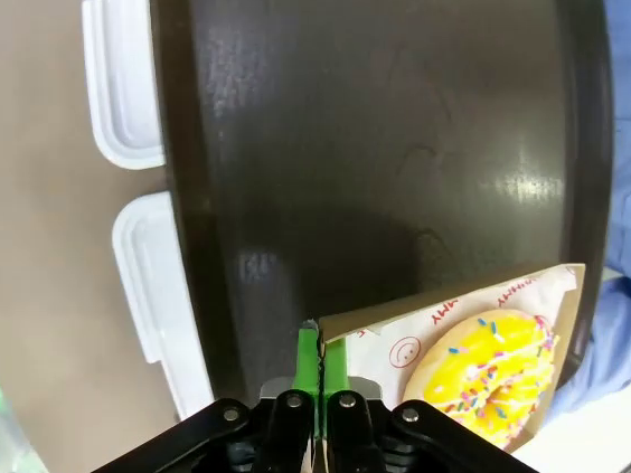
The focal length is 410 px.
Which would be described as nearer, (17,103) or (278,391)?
(278,391)

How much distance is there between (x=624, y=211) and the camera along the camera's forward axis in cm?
38.5

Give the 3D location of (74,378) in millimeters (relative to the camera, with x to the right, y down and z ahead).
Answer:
(-296, 176, 418)

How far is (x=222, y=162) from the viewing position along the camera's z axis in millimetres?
174

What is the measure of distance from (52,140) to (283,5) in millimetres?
316

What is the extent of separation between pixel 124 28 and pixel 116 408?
17.50 inches

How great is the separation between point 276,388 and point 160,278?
0.33 m

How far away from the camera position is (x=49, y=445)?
1.415ft

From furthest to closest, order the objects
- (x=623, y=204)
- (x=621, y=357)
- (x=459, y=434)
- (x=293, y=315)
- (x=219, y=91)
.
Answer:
(x=623, y=204) > (x=621, y=357) > (x=293, y=315) > (x=219, y=91) > (x=459, y=434)

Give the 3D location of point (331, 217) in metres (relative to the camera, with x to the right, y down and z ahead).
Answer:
(0.008, -0.009, 0.197)

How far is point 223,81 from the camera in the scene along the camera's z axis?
0.16 m

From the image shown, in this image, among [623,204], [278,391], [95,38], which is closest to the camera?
[278,391]

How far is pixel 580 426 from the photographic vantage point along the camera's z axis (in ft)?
2.47

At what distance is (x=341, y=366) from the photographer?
0.12 m

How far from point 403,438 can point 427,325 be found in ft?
0.23

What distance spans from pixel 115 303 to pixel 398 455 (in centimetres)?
40.1

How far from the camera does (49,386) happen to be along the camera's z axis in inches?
16.23

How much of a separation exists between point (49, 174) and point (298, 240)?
32.1cm

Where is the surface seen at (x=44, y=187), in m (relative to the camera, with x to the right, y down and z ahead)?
(-0.284, -0.053, 0.358)

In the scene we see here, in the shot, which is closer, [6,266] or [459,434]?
[459,434]

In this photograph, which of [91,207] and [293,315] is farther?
[91,207]

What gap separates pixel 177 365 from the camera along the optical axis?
0.44 metres

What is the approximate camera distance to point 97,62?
321 mm
